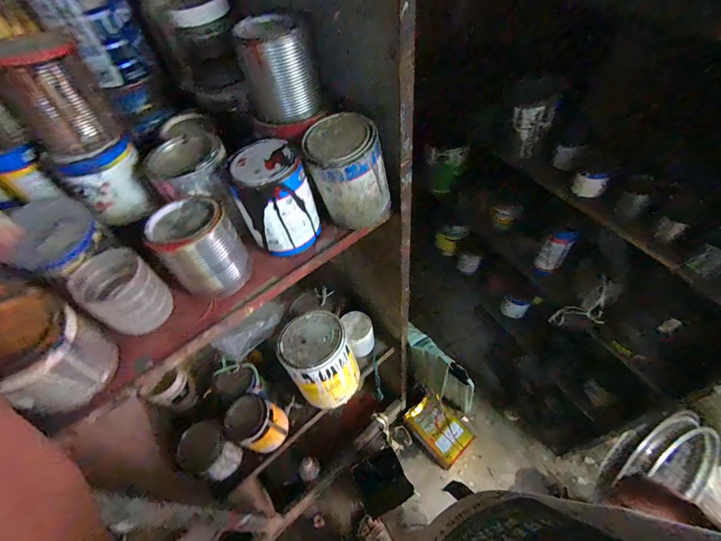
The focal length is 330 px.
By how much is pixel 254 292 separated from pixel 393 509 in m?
1.188

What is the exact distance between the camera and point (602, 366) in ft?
4.038

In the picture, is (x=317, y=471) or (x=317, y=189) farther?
(x=317, y=471)

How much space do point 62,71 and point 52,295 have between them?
26.6 cm

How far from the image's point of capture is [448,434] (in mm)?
1300

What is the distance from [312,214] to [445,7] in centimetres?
73.4

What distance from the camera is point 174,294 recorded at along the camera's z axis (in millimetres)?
493

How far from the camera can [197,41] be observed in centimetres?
52.1

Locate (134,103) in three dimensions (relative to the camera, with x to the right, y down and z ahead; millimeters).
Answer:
(-385, -284, 576)

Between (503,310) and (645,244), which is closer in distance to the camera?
(645,244)

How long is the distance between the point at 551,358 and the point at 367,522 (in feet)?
3.133

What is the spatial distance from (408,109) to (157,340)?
1.503 feet

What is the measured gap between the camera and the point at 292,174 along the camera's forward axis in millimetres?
437

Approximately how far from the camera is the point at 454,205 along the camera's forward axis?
131.1 centimetres

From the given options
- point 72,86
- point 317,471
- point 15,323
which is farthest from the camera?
point 317,471

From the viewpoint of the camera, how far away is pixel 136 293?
40.8cm

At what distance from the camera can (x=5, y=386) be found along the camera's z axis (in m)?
0.332

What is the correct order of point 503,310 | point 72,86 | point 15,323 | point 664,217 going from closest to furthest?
point 15,323, point 72,86, point 664,217, point 503,310

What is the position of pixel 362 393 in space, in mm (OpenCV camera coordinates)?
(8, 509, 1375)

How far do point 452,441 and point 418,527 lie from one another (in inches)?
12.37

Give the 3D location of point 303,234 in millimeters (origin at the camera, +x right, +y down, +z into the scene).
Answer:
(-85, -53, 500)

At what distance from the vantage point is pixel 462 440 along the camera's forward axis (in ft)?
4.211

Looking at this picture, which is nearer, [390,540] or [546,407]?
[390,540]
